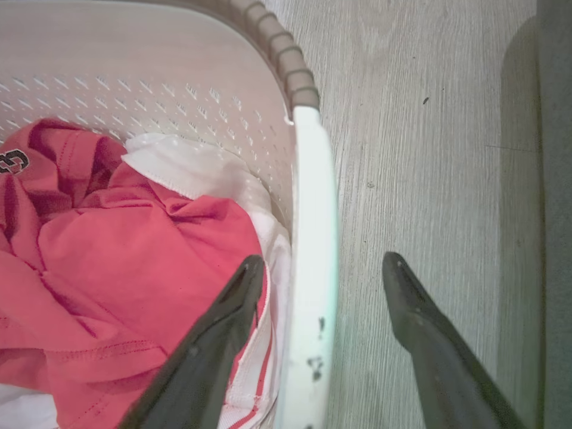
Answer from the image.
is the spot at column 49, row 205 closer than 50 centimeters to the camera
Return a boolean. True
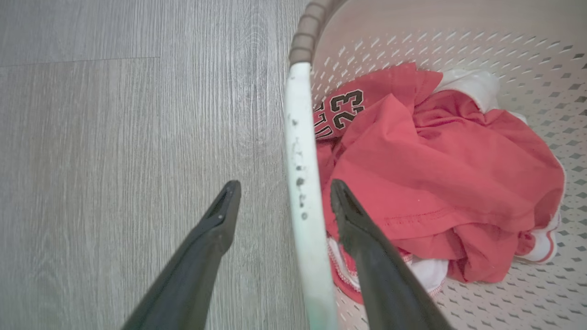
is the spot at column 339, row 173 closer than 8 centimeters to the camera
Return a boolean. False
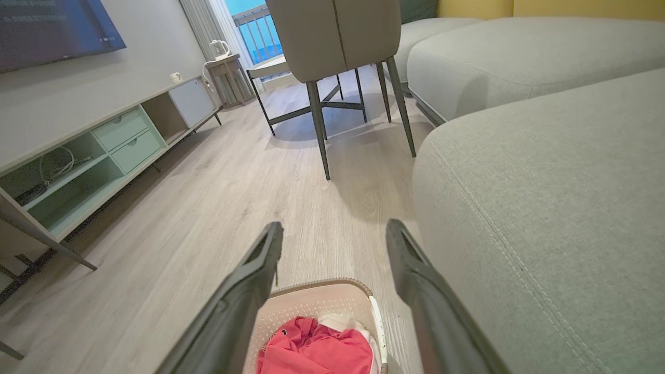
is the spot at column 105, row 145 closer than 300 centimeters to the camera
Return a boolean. True
